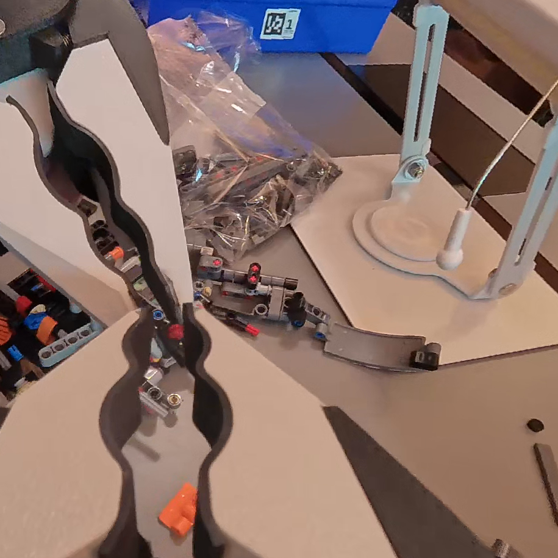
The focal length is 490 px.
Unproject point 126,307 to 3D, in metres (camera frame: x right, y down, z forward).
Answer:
(-0.048, 0.009, 0.148)

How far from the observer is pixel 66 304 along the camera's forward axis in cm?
25.6

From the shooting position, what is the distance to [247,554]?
0.207 ft

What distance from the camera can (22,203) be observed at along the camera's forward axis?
0.143 metres

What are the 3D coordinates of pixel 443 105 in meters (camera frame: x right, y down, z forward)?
(0.163, -0.178, 0.629)

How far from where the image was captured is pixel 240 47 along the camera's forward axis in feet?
1.721

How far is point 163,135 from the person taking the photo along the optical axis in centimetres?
16.8

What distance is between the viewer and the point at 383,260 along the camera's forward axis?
0.390 m

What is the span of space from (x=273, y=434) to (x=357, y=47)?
2.191 feet

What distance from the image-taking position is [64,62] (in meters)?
0.170

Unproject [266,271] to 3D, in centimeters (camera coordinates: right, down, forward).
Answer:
(-1.4, -0.2, 36.1)

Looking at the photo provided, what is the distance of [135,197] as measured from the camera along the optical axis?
158mm

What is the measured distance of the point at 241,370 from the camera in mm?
104
